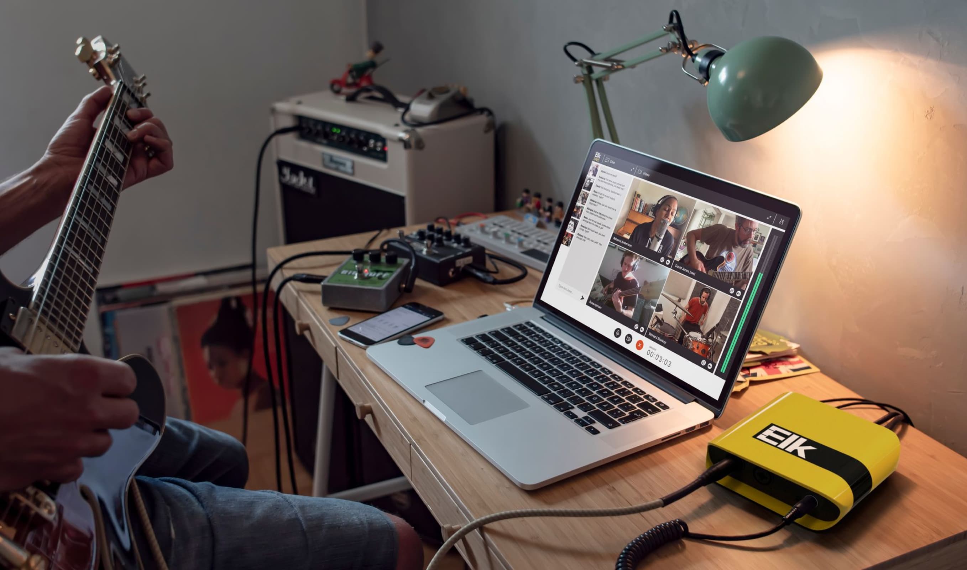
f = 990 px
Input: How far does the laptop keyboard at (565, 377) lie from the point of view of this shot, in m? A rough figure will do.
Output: Around 1.2 metres
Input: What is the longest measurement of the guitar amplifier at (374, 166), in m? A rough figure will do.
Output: Around 0.4 metres
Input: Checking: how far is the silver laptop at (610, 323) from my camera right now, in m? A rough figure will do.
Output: Around 1.3 metres
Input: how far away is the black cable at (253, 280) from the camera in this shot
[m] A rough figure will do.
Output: Around 2.2 metres
